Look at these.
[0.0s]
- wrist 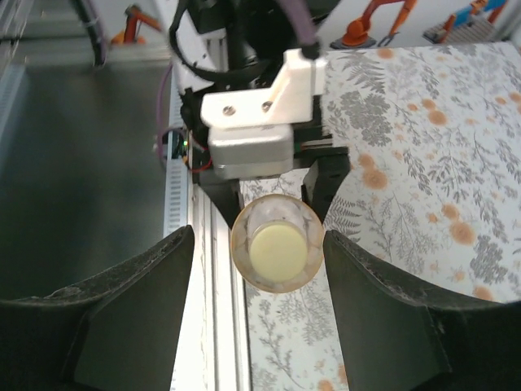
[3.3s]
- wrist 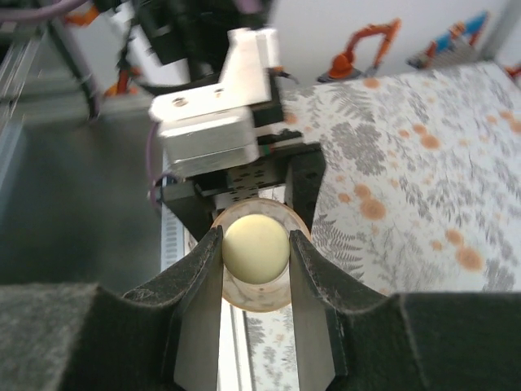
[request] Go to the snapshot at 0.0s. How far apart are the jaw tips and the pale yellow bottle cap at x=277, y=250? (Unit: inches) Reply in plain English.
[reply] The gap is 0.7 inches.
